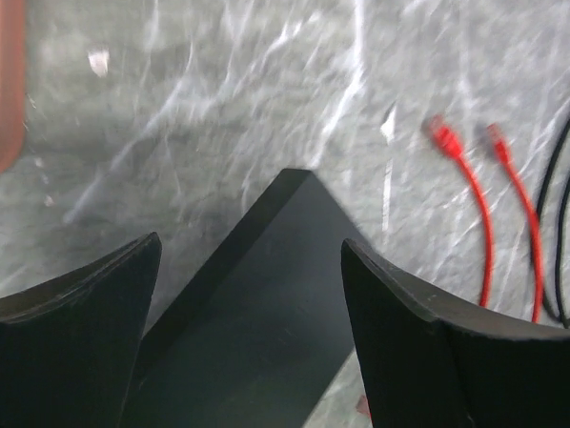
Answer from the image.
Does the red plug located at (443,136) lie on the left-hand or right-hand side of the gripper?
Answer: Right, no doubt.
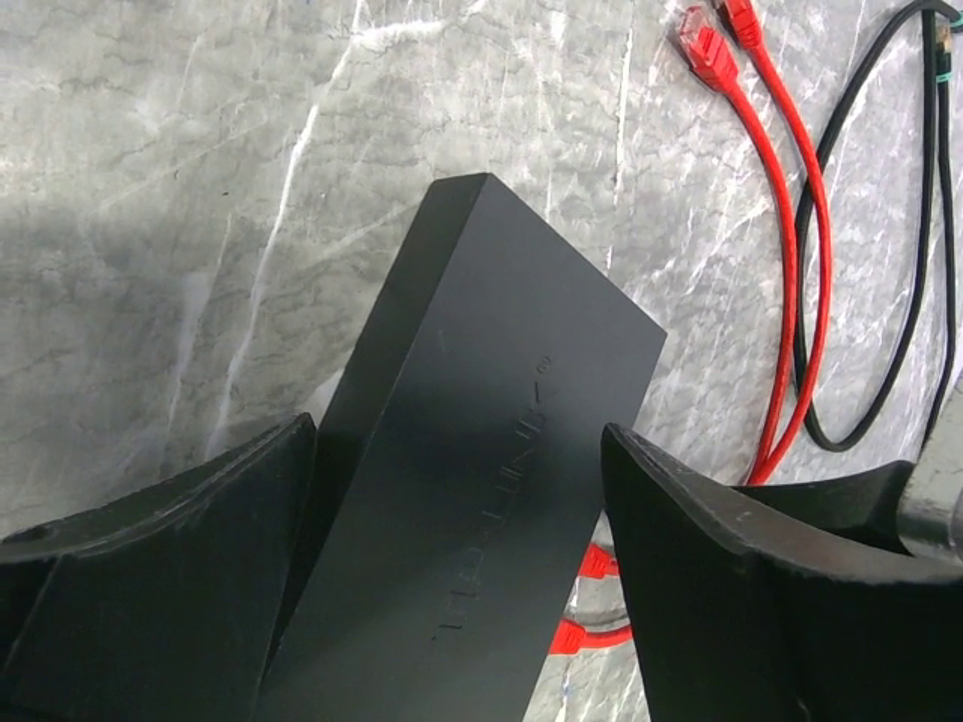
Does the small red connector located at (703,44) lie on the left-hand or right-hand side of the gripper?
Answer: Right, no doubt.
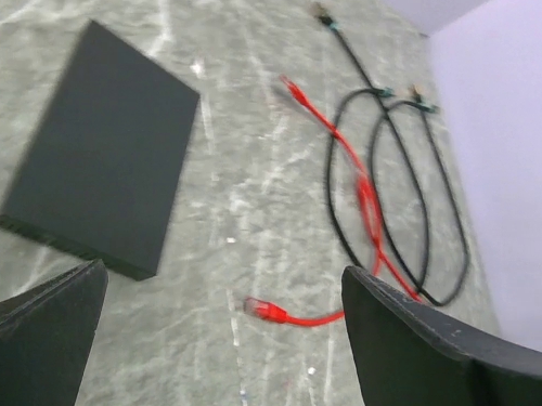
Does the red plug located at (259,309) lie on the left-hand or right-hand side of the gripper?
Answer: Right, no doubt.
